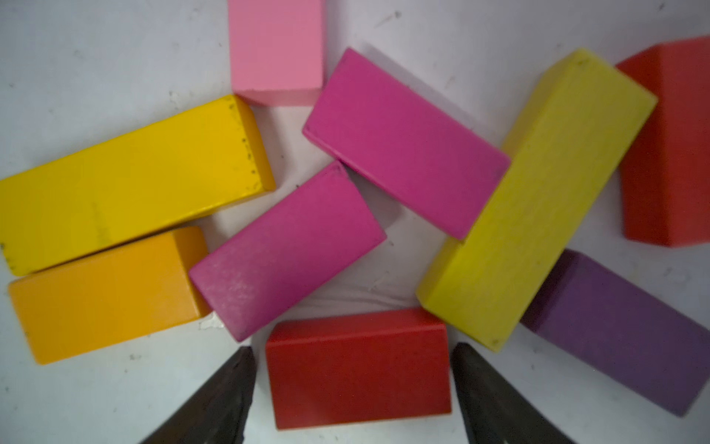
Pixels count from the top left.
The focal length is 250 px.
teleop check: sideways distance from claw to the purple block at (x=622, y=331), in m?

right: 0.090 metres

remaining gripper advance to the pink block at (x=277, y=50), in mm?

approx. 27 millimetres

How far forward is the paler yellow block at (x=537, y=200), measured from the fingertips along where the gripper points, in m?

approx. 0.012 metres

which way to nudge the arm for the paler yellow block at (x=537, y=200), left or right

right

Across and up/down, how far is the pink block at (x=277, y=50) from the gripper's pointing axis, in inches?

left: 0.9 inches and up: 3.8 inches

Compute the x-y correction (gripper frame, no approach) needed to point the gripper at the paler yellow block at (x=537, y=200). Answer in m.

right: 0.059 metres and up: 0.057 metres

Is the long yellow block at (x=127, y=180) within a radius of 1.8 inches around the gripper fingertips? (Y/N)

N

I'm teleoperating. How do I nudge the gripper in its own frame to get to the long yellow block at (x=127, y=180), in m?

left: 0.074 metres, up: 0.062 metres and forward: 0.014 metres

